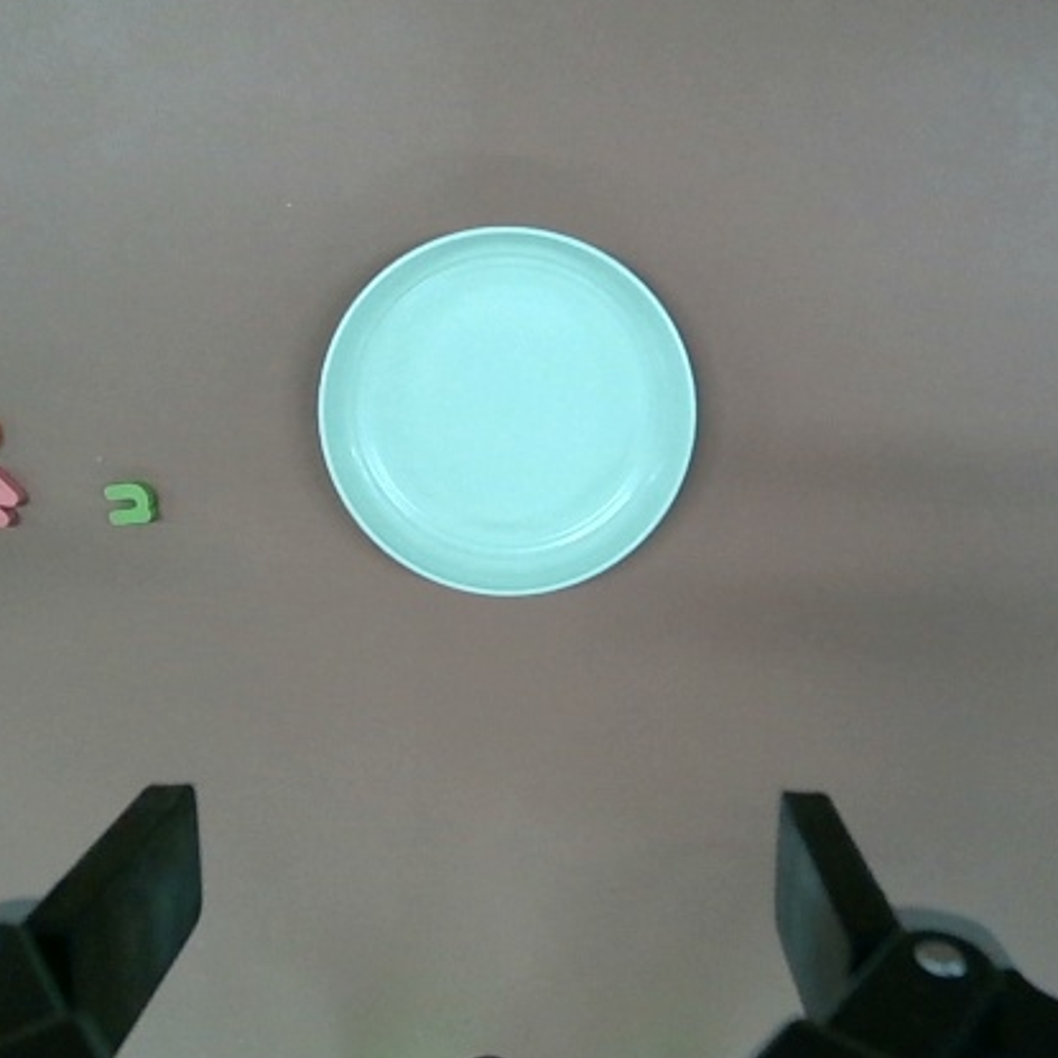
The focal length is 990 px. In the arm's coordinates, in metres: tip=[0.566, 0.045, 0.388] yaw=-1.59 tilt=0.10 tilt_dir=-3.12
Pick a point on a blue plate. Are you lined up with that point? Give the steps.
Blue plate: pixel (508, 398)
Spot straight below the gripper: (531, 415)
Offset right in the picture ≈ -0.013 m
Offset up in the picture ≈ 0.010 m
Picture right, in the arm's axes = (cos(yaw), sin(yaw)) = (cos(-1.59), sin(-1.59)) = (-0.019, -1.000)
Picture up, in the arm's axes = (-sin(yaw), cos(yaw)) = (1.000, -0.019)
Move = offset right * picture right + offset up * picture up = -0.013 * (-0.019, -1.000) + 0.010 * (1.000, -0.019) = (0.010, 0.013) m
New position = tip + move = (0.566, 0.045) + (0.010, 0.013) = (0.576, 0.058) m
Length of the move = sqrt(0.010^2 + 0.013^2) = 0.016 m
Lined up (within 0.02 m)? 0.016 < 0.02, so yes
